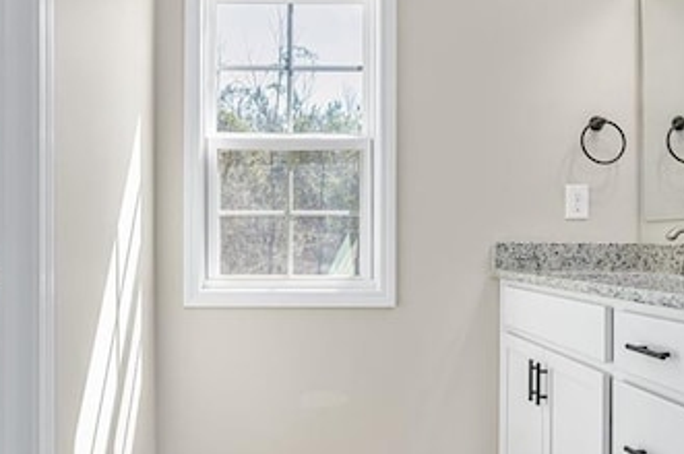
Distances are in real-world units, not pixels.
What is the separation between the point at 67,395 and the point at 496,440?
66.0 inches

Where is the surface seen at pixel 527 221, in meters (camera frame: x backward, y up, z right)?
(-2.64, 0.02, 0.68)

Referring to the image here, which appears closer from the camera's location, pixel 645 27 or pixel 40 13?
pixel 40 13

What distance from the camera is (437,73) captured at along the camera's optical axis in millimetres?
2610

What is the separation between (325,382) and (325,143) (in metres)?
0.89

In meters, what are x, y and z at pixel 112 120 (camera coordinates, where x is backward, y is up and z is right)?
(-1.88, 0.29, -0.63)

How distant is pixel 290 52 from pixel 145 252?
94cm

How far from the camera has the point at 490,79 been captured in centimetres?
262

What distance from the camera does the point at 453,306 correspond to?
2.62m

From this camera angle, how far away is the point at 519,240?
104 inches

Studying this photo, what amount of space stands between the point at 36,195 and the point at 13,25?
1.08ft

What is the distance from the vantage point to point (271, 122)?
2.65 meters

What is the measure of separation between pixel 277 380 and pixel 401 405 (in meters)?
0.47

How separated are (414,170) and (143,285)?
106cm

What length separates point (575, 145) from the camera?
265cm

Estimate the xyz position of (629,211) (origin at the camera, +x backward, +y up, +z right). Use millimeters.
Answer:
(-2674, 58, 1063)

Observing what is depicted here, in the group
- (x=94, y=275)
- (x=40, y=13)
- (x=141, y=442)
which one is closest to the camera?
(x=40, y=13)

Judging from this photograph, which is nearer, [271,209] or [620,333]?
[620,333]

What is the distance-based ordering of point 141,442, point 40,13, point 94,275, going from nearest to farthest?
point 40,13
point 94,275
point 141,442

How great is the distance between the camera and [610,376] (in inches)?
70.9

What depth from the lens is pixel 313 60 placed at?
8.72 ft

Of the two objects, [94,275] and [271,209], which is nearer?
[94,275]

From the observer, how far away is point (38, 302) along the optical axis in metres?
1.33
